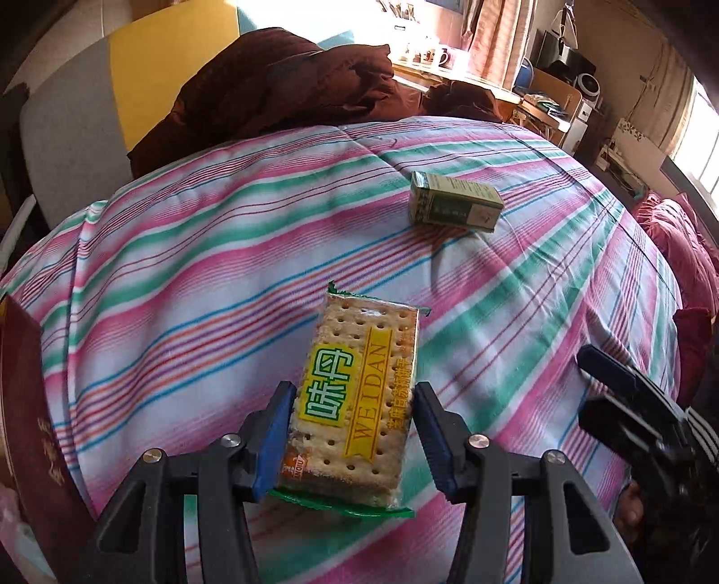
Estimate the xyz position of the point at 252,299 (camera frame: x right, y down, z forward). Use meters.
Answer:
(-0.058, -0.008, 0.151)

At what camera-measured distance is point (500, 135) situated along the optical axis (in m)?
0.368

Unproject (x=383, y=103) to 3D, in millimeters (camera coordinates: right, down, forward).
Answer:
(41, -283, 291)

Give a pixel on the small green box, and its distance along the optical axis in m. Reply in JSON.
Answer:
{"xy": [454, 209], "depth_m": 0.188}

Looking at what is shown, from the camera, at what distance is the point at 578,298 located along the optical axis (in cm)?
17.2

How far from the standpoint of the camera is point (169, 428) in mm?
104

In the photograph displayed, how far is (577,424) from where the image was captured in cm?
12.0

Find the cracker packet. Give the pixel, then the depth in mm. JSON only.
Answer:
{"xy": [360, 382], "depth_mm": 110}

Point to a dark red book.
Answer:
[32,404]

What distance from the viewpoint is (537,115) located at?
1001mm

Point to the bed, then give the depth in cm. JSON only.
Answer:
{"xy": [189, 252], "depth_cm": 16.2}

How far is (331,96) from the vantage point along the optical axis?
0.246 m

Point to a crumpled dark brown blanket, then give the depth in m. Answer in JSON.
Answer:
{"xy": [288, 86], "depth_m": 0.216}

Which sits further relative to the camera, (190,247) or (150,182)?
(150,182)

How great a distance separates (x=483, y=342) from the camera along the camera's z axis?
0.149 m

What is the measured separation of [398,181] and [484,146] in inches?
8.52

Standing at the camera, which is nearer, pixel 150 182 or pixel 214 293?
pixel 214 293

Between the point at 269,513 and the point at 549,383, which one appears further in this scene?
the point at 549,383

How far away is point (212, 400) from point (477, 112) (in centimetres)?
59.8

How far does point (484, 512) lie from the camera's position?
48 millimetres

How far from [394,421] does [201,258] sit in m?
0.150

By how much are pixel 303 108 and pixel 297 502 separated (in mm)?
350
